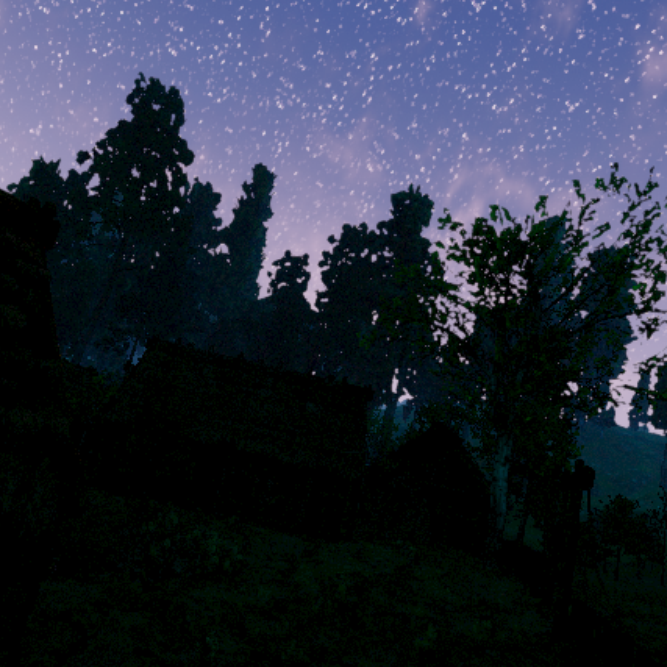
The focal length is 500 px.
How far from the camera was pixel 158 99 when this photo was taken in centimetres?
7885

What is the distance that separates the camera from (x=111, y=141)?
248ft

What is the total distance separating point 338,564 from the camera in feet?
54.1

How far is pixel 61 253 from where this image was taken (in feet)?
249

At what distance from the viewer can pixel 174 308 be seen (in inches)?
3052

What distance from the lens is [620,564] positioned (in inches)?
2229
